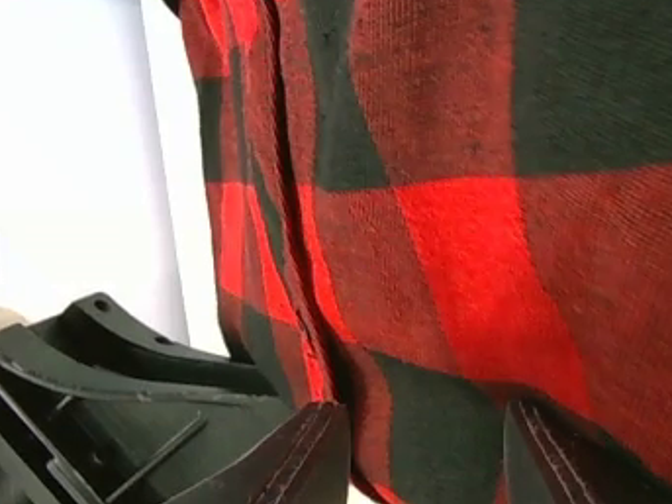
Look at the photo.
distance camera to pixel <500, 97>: 11.4 cm.
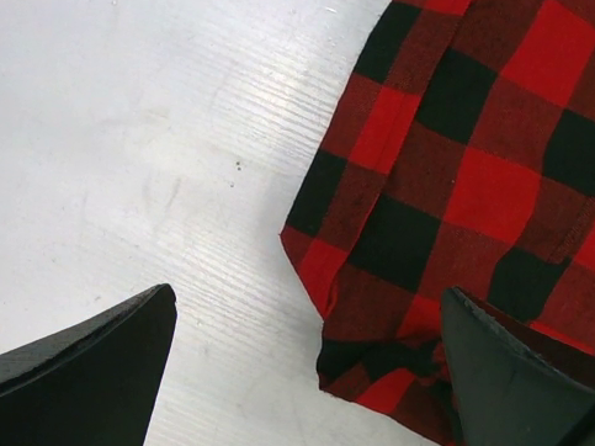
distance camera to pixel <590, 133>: 23.9 cm.
